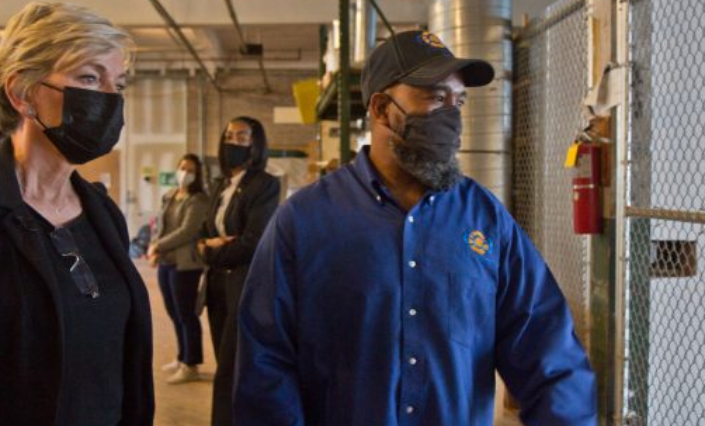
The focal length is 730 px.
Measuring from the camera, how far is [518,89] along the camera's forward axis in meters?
4.31

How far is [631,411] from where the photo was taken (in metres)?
3.03

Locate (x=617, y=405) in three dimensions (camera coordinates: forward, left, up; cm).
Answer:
(299, -108, -79)

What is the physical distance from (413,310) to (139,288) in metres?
0.60

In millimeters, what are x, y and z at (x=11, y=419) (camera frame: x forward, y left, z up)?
(1286, 611, -370)

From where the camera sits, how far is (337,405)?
143 cm

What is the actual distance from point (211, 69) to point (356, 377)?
14349 mm

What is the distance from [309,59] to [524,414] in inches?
549

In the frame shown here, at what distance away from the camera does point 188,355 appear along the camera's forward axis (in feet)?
19.1

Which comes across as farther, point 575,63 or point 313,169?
point 313,169

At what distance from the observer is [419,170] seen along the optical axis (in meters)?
1.56

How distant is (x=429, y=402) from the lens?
4.67 ft

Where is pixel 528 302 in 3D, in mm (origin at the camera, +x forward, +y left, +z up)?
(1534, -370, -189)

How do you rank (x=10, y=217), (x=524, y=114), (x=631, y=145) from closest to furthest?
(x=10, y=217) → (x=631, y=145) → (x=524, y=114)

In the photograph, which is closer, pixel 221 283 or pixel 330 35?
pixel 221 283

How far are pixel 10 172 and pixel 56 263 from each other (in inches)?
7.7

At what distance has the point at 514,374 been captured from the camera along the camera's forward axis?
5.04 feet

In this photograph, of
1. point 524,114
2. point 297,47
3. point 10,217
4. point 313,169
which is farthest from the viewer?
point 297,47

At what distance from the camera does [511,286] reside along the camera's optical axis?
61.1 inches

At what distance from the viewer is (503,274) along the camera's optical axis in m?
1.55

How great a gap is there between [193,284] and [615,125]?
3.69 m

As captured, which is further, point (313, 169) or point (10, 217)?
point (313, 169)

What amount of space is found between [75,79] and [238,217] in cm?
221
